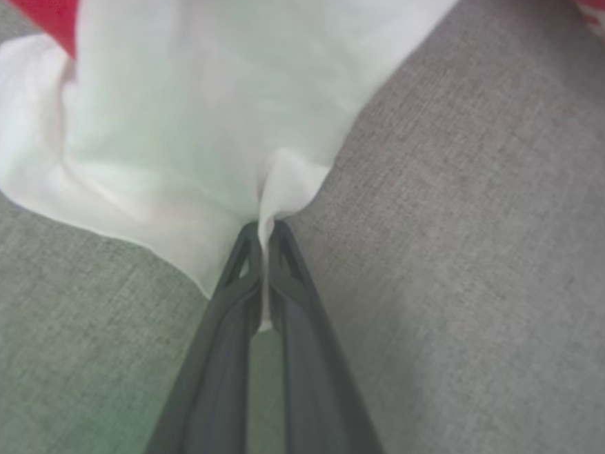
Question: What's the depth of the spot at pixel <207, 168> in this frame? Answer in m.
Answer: Maybe 0.094 metres.

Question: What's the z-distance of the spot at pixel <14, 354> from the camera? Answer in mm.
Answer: The depth is 87 millimetres.

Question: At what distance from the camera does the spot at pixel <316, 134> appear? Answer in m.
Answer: That's 0.100 metres.

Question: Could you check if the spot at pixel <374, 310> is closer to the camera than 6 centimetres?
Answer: Nope.

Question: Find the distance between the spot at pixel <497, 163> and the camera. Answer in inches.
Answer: The spot at pixel <497, 163> sits about 4.2 inches away.

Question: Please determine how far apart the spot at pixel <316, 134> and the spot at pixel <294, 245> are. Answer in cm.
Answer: That's roughly 3.5 centimetres.

